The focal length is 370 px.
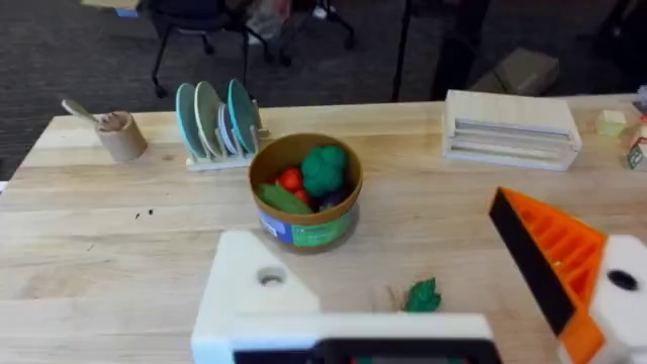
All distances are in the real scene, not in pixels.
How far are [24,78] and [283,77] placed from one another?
5.817 ft

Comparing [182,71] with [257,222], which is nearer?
[257,222]

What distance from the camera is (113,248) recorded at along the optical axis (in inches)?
19.72

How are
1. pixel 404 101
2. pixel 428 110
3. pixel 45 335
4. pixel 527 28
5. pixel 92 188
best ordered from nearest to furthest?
pixel 45 335 < pixel 92 188 < pixel 428 110 < pixel 404 101 < pixel 527 28

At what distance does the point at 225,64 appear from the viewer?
2.448m

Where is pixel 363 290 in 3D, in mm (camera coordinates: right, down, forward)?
(52, 128, 448)

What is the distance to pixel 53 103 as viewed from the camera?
2.282m

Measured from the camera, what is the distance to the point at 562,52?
230.8 centimetres

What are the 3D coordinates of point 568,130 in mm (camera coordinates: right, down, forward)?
(364, -80, 540)

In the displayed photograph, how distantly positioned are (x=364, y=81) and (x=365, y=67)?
156 mm

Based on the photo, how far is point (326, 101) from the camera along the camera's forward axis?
7.041 ft

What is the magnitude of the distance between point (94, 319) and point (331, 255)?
0.294 meters

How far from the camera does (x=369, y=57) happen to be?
2441 mm

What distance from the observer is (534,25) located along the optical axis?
8.333ft

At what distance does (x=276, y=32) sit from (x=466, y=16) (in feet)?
5.134

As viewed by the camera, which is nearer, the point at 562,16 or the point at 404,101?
the point at 404,101

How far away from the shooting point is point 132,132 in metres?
0.594

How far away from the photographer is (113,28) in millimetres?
2762

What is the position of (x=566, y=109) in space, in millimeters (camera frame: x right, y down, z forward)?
(383, -118, 572)

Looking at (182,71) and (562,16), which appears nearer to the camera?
(182,71)

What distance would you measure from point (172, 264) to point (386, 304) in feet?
0.913

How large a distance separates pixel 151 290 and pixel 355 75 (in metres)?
2.067

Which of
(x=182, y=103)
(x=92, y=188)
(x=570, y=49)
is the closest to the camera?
(x=182, y=103)
